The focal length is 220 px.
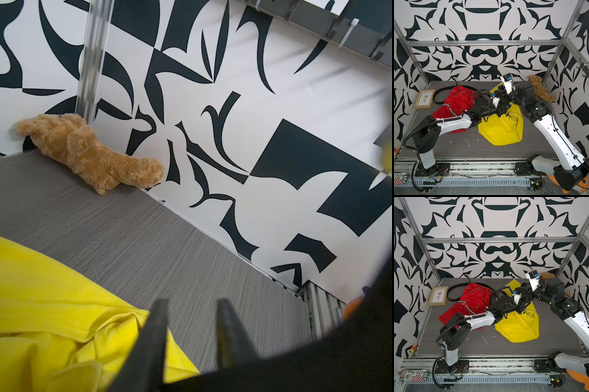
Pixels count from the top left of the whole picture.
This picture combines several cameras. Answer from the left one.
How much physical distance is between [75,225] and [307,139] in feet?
1.60

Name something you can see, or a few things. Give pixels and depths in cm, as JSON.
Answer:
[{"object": "tan teddy bear", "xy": [86, 153], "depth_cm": 45.2}]

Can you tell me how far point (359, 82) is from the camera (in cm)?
39.6

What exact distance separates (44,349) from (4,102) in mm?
448

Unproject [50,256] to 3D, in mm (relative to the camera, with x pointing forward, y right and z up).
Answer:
(338, -228, -88)

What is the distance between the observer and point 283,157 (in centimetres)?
48.7

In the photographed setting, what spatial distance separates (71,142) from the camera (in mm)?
433

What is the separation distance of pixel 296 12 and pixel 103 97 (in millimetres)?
476

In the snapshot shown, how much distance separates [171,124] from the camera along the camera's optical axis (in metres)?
0.54

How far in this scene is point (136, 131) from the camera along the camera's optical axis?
584 mm

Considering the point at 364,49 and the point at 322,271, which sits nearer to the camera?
the point at 364,49

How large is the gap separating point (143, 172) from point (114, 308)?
0.25 metres

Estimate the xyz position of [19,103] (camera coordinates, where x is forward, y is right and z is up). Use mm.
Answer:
(450, -379, 186)

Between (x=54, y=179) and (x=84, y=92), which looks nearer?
(x=54, y=179)

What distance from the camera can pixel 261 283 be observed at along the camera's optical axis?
0.51 m

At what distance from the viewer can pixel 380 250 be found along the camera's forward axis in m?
0.49

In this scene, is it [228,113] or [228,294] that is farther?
[228,113]

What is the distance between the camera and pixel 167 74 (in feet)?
1.65
